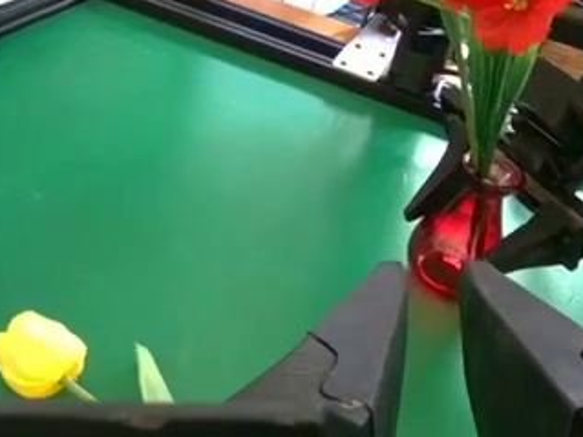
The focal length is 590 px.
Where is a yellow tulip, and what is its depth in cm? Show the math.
Location: (41, 353)
Endpoints: (7, 325), (64, 382)
Size in the image = √((64 - 7)² + (382 - 325)²) = 81 px
Physical size ≈ 4.1 cm
Distance = focal length · physical size / size in the image = 590 · 4.1 / 81 = 29.9 cm
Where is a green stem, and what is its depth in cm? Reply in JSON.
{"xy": [68, 383], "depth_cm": 29.5}
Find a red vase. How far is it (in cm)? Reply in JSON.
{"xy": [459, 233], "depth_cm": 39.4}
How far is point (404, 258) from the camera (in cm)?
45.4
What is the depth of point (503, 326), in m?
0.076
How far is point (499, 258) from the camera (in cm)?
37.1
